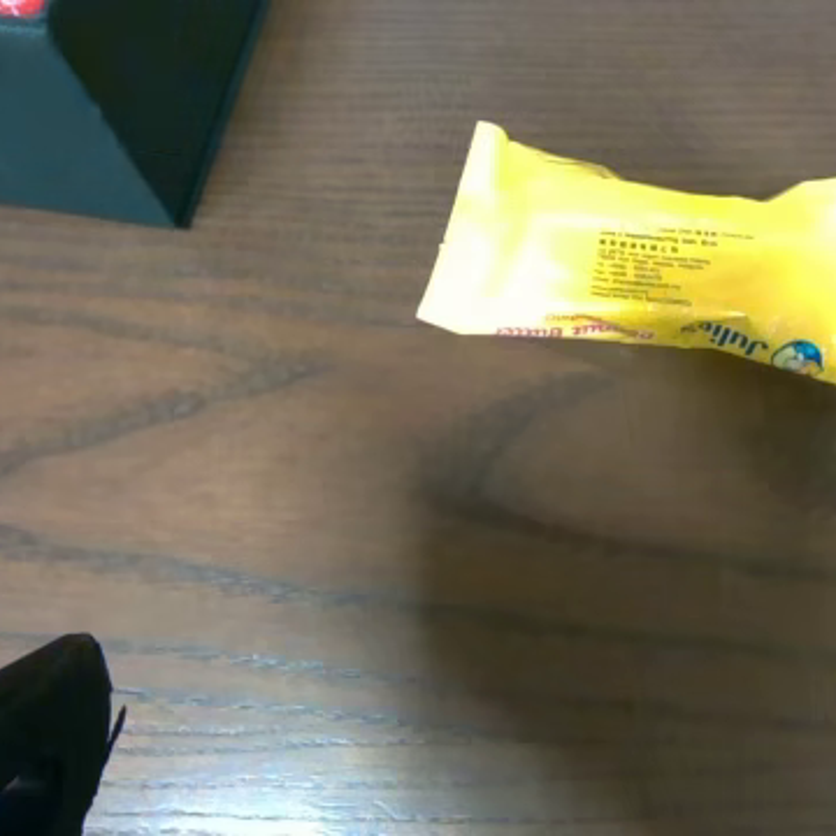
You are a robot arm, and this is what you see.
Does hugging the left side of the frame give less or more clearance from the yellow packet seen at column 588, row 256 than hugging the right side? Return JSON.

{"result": "more"}

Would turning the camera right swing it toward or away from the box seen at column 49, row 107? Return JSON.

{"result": "away from"}

